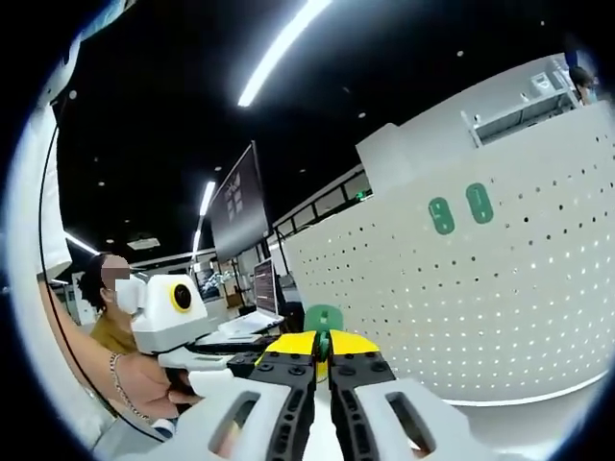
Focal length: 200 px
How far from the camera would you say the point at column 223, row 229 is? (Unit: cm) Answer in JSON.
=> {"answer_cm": 89.9}
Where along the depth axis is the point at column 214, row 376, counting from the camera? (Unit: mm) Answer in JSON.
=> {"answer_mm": 94}
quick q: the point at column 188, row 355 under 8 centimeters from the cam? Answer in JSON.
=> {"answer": false}
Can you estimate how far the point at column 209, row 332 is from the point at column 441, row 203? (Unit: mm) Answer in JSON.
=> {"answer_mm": 293}
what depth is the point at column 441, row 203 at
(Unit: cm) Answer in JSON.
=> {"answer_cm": 20.9}
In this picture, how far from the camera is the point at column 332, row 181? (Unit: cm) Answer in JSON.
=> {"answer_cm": 413.1}
